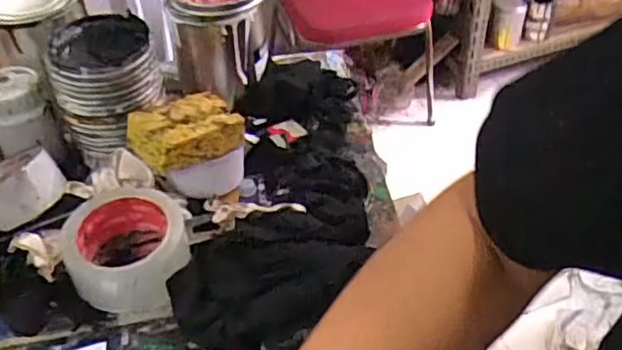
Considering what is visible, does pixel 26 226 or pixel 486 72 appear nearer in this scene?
pixel 26 226

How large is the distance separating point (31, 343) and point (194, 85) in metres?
0.366

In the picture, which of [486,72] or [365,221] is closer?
[365,221]

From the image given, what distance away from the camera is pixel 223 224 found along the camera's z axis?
0.608 m

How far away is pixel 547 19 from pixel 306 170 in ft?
5.859

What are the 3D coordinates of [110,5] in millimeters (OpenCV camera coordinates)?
(-677, -575, 2185)

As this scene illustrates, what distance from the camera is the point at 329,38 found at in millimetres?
1896

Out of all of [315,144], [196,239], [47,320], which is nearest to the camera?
[47,320]

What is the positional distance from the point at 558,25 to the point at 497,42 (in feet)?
0.859

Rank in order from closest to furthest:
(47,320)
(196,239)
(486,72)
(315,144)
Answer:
(47,320)
(196,239)
(315,144)
(486,72)

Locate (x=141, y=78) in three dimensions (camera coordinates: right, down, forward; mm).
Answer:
(-170, -97, 648)

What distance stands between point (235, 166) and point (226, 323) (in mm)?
183

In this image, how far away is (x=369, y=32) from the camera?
1.791 m

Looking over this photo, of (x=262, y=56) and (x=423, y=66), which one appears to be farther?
(x=423, y=66)

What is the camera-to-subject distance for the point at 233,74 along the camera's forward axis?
74.0cm

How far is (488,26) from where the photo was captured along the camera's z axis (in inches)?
82.25

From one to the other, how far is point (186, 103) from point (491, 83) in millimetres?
1752

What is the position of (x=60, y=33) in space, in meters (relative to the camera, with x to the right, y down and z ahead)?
(-0.255, -0.144, 0.662)

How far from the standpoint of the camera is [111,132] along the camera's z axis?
2.192 ft

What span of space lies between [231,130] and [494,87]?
1.778m

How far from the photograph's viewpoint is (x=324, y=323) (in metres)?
0.366

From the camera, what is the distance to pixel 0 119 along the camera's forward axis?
25.99 inches

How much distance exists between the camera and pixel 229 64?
0.730m
